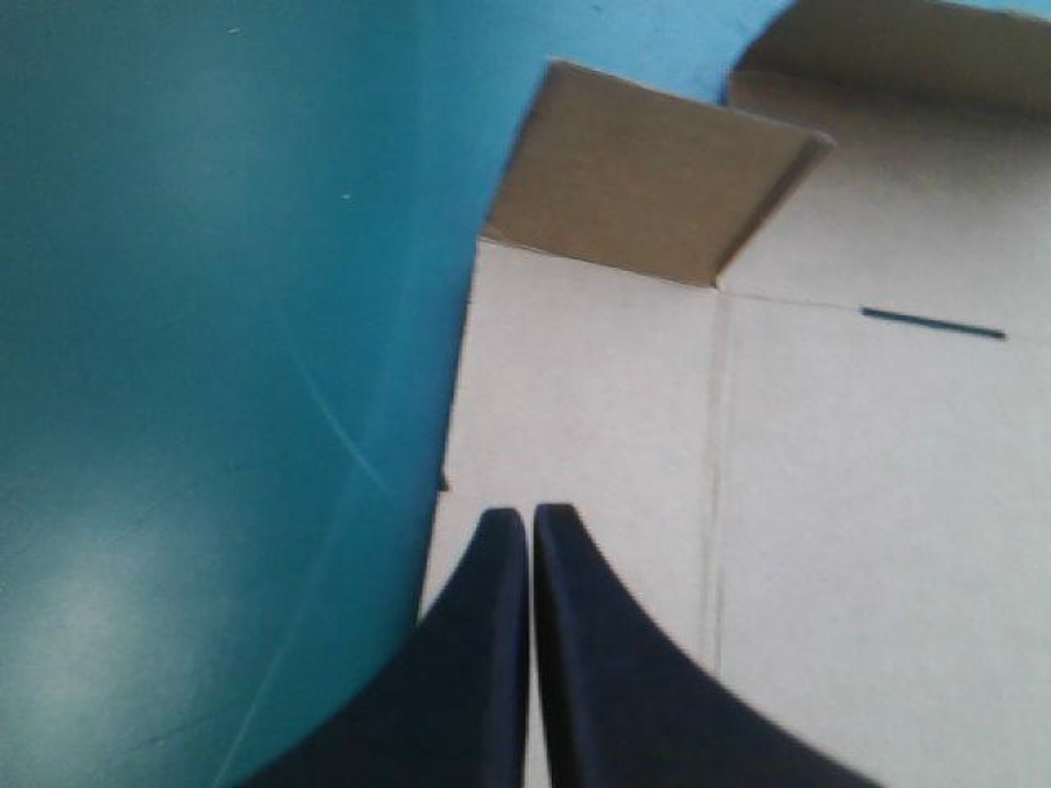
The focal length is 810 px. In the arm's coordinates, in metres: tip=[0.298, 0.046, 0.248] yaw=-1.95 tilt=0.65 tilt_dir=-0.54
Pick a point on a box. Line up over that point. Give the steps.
Box: pixel (757, 335)
Spot straight below the gripper: (466, 578)
Error right in the image ≈ 0.117 m
Error up in the image ≈ 0.091 m
Image right, in the arm's axes = (cos(yaw), sin(yaw)) = (cos(-1.95), sin(-1.95)) = (-0.370, -0.929)
Image up, in the arm's axes = (-sin(yaw), cos(yaw)) = (0.929, -0.370)
Move = error right × image right + error up × image up = 0.117 × (-0.370, -0.929) + 0.091 × (0.929, -0.370) = (0.041, -0.142) m
Goal = tip + move = (0.298, 0.046) + (0.041, -0.142) = (0.339, -0.096) m
Length of the move = √(0.041² + (-0.142)²) = 0.148 m
Lined up before moving (within 0.02 m)? 0.148 ≥ 0.02, so no
